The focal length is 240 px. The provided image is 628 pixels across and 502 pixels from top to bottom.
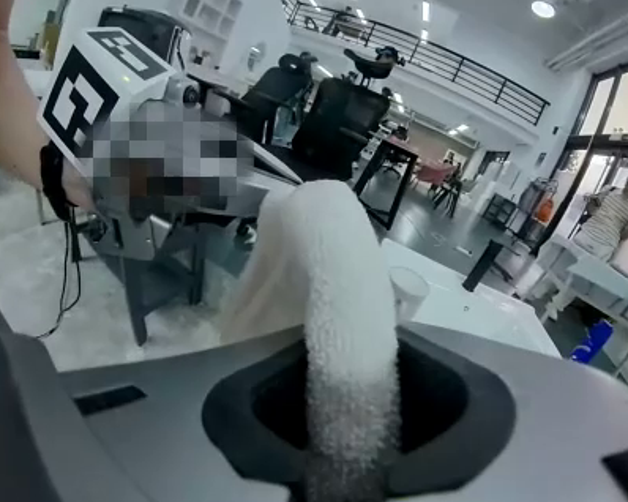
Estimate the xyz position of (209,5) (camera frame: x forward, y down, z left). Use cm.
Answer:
(231.8, -349.8, 184.6)

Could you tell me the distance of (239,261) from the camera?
136.3 centimetres

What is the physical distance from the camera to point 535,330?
631 millimetres

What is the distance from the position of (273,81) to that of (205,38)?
2.666 m

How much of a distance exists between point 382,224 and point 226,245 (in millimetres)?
1598

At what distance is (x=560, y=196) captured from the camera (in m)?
3.233

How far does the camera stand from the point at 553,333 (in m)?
1.793

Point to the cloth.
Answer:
[343, 314]

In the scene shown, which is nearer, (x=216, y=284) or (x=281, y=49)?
(x=216, y=284)

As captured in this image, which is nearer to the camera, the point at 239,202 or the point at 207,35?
the point at 239,202

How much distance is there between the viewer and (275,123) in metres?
1.499

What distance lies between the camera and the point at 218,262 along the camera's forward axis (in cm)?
129.4

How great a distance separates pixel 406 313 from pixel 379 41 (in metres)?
7.918

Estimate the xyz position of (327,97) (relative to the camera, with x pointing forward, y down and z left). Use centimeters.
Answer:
(150.4, -112.4, -6.3)

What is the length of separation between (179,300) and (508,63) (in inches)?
339.51

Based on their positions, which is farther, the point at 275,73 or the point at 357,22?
the point at 357,22

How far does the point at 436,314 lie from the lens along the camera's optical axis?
1.963ft

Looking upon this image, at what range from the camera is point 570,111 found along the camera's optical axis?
2.926 m
